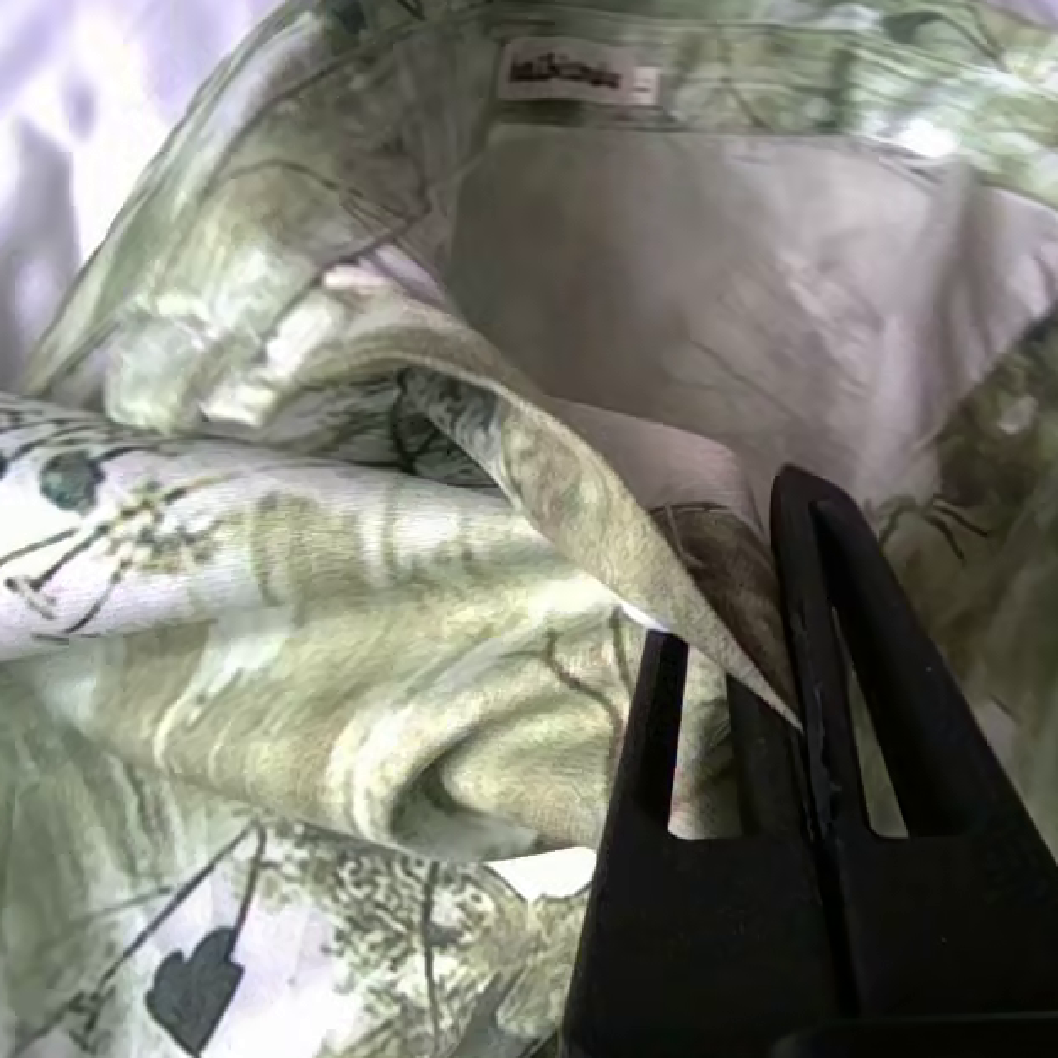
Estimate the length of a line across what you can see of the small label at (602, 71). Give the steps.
Real size ≈ 4.1 cm
Edges: (502, 66), (659, 75)
Size in pixels = √((659 - 502)² + (75 - 66)²) = 157 px
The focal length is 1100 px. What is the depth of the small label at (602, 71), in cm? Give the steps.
Depth = focal length · real size / size in pixels = 1100 · 4.1 / 157 = 28.7 cm
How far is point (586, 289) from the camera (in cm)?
27.9
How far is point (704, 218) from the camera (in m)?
0.29
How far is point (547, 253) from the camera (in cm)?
28.0
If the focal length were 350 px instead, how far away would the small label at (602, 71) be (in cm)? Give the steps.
Depth = focal length · real size / size in pixels = 350 · 4.1 / 157 = 9.1 cm
